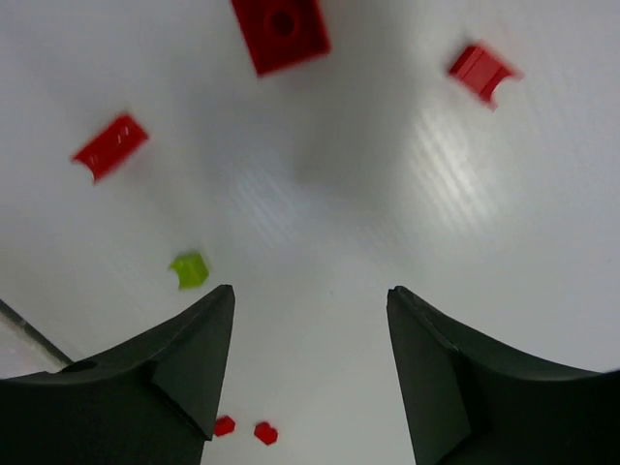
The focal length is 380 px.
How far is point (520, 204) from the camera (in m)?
0.189
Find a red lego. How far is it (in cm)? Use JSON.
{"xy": [285, 34], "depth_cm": 14.9}
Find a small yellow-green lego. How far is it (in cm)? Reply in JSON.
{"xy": [190, 266], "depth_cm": 21.9}
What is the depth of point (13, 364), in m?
0.276
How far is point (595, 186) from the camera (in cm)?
18.1
